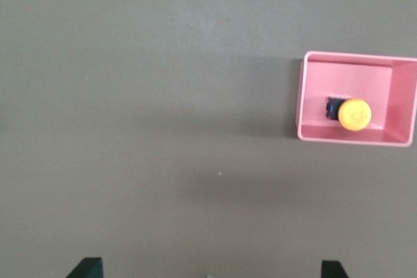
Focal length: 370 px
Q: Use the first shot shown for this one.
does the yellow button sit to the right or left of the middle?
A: Right
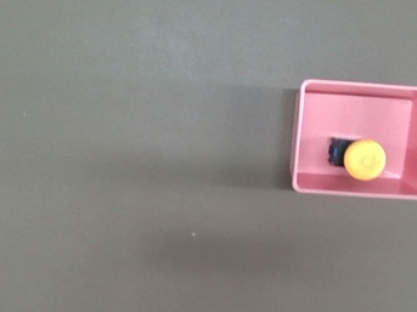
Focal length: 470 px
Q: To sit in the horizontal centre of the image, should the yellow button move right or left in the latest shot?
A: Left
